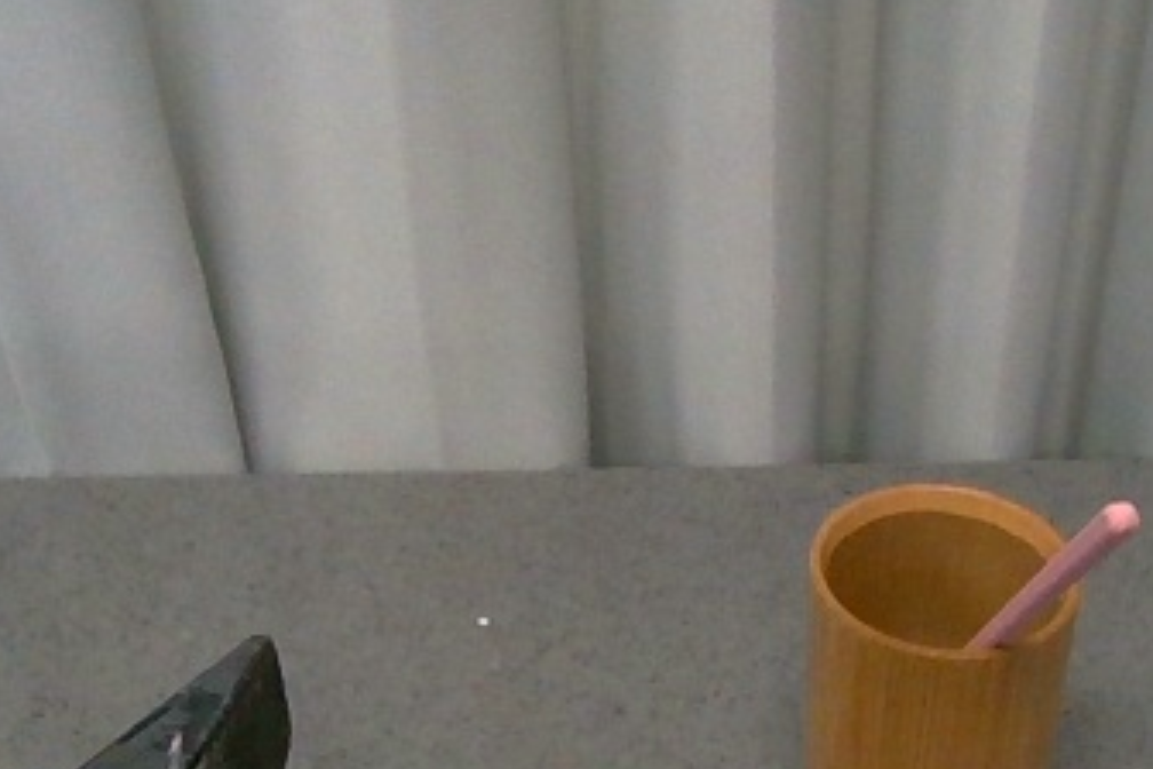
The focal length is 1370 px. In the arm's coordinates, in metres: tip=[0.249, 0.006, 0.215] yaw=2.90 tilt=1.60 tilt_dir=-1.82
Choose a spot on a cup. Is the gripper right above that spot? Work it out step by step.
Cup: pixel (928, 729)
Spot straight below the gripper: below the image
Offset right in the image ≈ 0.051 m
Offset up in the image ≈ 0.223 m
Image right, in the arm's axes = (cos(yaw), sin(yaw)) = (cos(2.90), sin(2.90)) = (-0.971, 0.239)
Image up, in the arm's axes = (-sin(yaw), cos(yaw)) = (-0.239, -0.971)
Move = offset right * image right + offset up * image up = 0.051 * (-0.971, 0.239) + 0.223 * (-0.239, -0.971) = (-0.103, -0.204) m
New position = tip + move = (0.249, 0.006) + (-0.103, -0.204) = (0.146, -0.198) m
Length of the move = sqrt((-0.103)^2 + (-0.204)^2) = 0.229 m
Lined up (within 0.02 m)? 0.229 >= 0.02, so no
